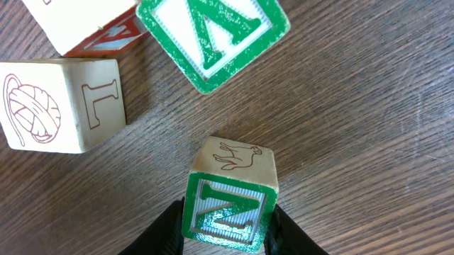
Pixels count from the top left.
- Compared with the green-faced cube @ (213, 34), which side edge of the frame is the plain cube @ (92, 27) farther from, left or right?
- right
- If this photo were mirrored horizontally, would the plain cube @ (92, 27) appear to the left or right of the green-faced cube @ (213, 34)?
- right
